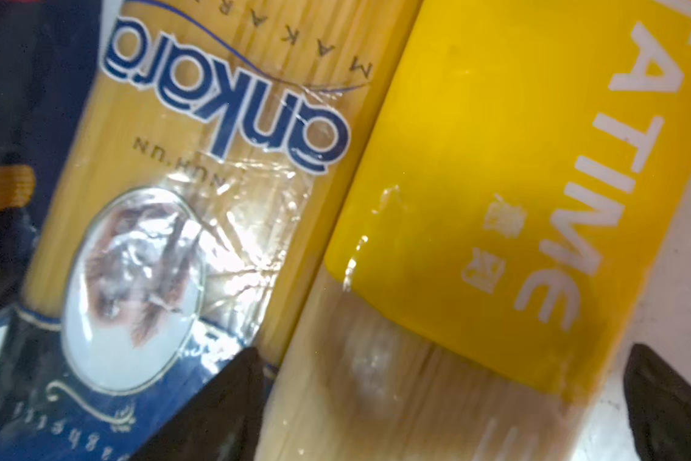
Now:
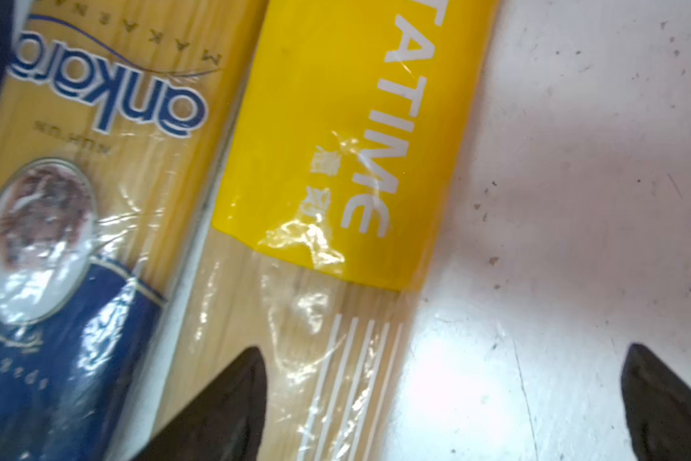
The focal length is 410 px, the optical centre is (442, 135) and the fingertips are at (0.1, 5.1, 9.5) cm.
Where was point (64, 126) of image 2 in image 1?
[170, 148]
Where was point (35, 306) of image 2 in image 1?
[129, 373]
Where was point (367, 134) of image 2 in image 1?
[568, 189]
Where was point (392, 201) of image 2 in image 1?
[587, 284]
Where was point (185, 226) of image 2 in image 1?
[309, 288]
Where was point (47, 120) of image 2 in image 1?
[150, 137]
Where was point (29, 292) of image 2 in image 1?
[122, 354]
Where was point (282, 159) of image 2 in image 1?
[439, 205]
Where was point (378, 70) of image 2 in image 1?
[598, 100]
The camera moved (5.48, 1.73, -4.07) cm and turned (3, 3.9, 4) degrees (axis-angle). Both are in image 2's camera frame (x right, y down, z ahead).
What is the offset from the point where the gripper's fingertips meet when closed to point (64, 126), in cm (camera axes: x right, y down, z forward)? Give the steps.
In image 1: (170, 148)
Lens distortion: small
Without the rotation = (170, 148) rotated by (-3, -3.9, -4) degrees = (129, 192)
Parallax in y = 192 - 126 = 66 px
Pixels from centre = 192 - 135 = 57 px
Depth = (focal length * move down - pixels from centre * move ahead) / parallax = (410 * 1.73 - 57 * (-4.07)) / 66 = (709.3 - (-231.99)) / 66 = 941.29 / 66 = 14.3 cm
Right of the camera = (x - centre x) * depth / focal length = (64 - 442) * 14.3 / 410 = -13.2 cm
Down from the camera = (y - centre y) * depth / focal length = (126 - 135) * 14.3 / 410 = -0.3 cm
From the fingertips = (right, down, depth) - fingertips = (-13.2, -0.3, 14.3) - (0.1, 5.1, 9.5) = (-13.3, -5.4, 4.8) cm
Between the fingers? no
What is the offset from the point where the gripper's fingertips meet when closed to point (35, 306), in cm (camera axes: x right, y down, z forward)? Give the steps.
In image 1: (129, 373)
Lens distortion: small
Without the rotation = (129, 373) rotated by (-3, -3.9, -4) degrees = (90, 442)
Parallax in y = 442 - 306 = 136 px
Pixels from centre = 442 - 135 = 307 px
Depth = (focal length * move down - pixels from centre * move ahead) / parallax = (410 * 1.73 - 307 * (-4.07)) / 136 = (709.3 - (-1249.49)) / 136 = 1958.79 / 136 = 14.4 cm
Right of the camera: about -14.3 cm
Down from the camera: about 5.6 cm
From the fingertips = (right, down, depth) - fingertips = (-14.3, 5.6, 14.4) - (0.1, 5.1, 9.5) = (-14.4, 0.5, 4.9) cm
Between the fingers? no
